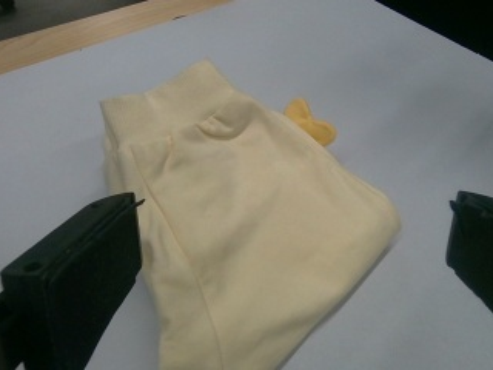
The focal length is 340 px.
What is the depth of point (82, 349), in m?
0.06
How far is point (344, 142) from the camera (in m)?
0.31
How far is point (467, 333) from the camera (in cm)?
21.4
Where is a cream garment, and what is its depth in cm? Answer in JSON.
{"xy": [268, 228], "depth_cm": 21.5}
